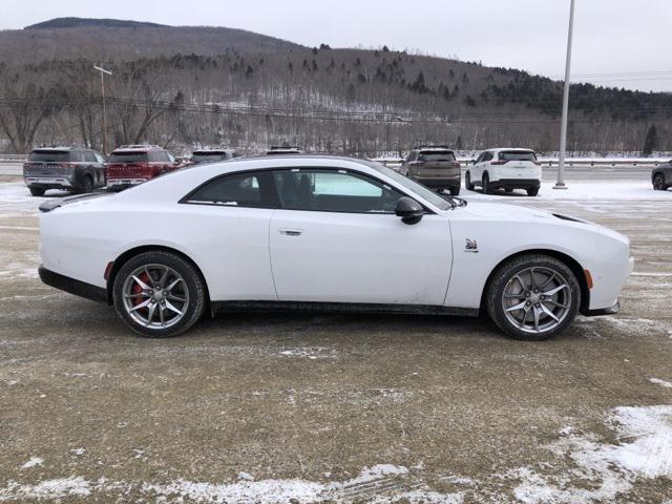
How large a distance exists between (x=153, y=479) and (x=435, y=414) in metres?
1.56

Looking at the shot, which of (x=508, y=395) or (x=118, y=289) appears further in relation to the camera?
(x=118, y=289)

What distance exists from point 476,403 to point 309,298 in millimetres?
1582

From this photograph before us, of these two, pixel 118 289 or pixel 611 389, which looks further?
pixel 118 289

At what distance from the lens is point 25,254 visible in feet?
26.1

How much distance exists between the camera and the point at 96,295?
4.50m

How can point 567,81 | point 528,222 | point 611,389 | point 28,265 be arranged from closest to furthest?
point 611,389, point 528,222, point 28,265, point 567,81

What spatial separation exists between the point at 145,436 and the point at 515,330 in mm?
2828

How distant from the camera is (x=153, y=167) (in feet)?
56.0

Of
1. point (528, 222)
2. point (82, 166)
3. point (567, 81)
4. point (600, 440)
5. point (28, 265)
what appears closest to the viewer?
point (600, 440)

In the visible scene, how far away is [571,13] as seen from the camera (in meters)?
22.4

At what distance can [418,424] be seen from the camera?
308cm

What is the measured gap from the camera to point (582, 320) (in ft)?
16.3

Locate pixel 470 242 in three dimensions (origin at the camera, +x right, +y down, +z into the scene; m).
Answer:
(1.04, -0.08, 4.25)

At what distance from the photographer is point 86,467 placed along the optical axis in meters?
2.68

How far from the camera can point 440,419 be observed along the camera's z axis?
10.3ft

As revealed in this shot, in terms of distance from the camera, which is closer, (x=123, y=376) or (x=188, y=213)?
(x=123, y=376)

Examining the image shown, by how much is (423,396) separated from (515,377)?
715mm

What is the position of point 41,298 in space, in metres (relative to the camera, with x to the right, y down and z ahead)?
(-3.01, 0.48, 5.64)

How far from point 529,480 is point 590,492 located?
0.26 m

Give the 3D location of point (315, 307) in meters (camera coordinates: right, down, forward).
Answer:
(-0.16, 0.44, 4.41)

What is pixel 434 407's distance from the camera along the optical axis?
3.28 m

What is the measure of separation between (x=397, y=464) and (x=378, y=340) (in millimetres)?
1730
